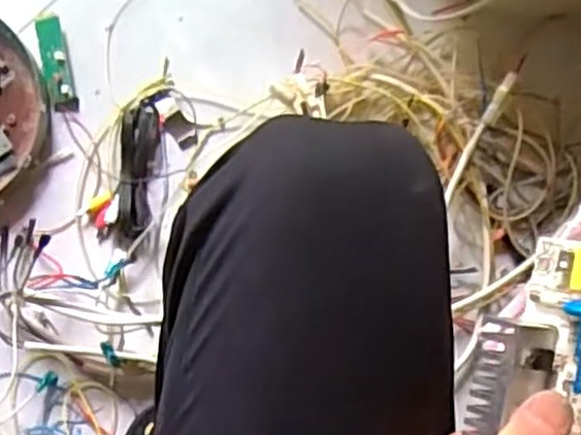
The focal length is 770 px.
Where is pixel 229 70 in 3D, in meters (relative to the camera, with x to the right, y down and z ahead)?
(-0.056, -0.134, 0.730)

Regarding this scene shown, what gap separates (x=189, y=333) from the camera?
1.125ft

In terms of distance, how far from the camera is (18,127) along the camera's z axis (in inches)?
28.32

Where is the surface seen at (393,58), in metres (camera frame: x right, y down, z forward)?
(0.094, -0.143, 0.722)

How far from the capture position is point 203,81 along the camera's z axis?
28.62 inches

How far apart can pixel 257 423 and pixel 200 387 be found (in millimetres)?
30

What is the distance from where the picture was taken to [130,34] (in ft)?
2.40

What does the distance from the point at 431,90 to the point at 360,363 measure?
0.43 metres

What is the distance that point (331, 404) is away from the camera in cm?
32.4

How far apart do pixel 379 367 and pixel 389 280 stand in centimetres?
3.8

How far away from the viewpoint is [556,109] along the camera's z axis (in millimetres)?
691

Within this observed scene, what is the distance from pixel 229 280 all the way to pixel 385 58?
1.432 feet

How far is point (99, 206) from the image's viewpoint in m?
0.71

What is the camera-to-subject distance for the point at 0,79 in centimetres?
72.5

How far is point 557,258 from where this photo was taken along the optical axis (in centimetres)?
33.8

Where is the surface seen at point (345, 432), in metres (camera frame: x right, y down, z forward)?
(0.023, 0.093, 0.325)
